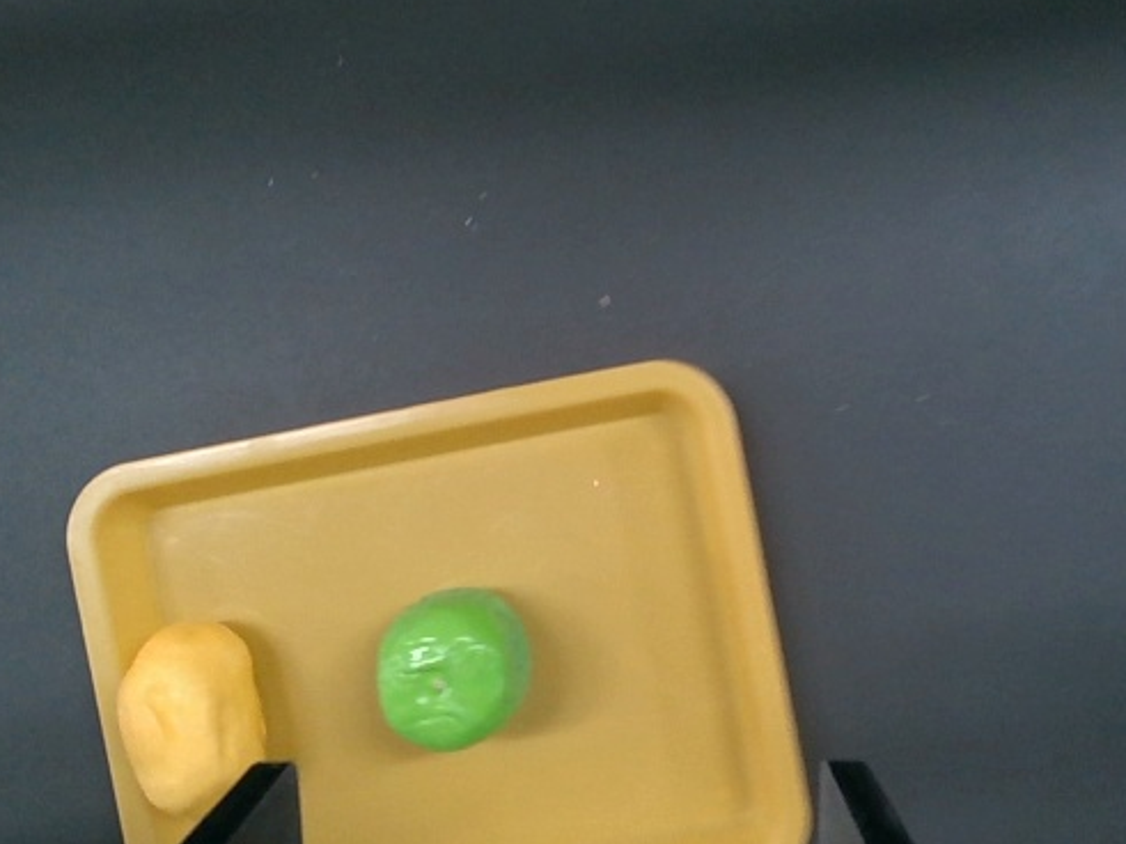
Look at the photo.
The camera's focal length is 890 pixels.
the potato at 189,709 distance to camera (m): 0.395
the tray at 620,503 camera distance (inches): 17.9
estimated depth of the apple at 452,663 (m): 0.382
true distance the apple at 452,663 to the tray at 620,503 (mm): 123
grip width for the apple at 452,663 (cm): 6.8
